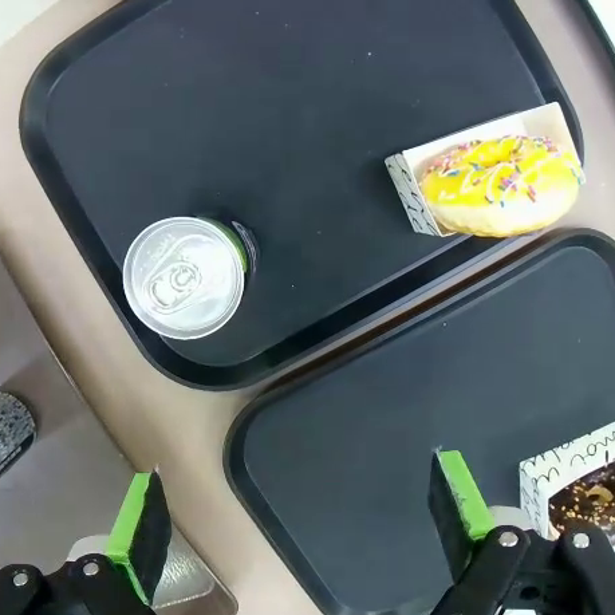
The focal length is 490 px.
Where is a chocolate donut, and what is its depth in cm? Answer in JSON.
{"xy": [611, 499], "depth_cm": 27.9}
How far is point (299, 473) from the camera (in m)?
0.353
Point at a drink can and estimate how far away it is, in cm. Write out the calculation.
Position in the image: (188, 264)
Opposite edges: (180, 338), (195, 217)
Apparent size = √((195 − 180)² + (338 − 217)²) = 122 px
Physical size ≈ 5.2 cm
Depth = focal length × physical size ÷ apparent size = 490 × 5.2 ÷ 122 = 20.9 cm
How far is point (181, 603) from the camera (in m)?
0.394
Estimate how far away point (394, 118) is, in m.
0.285
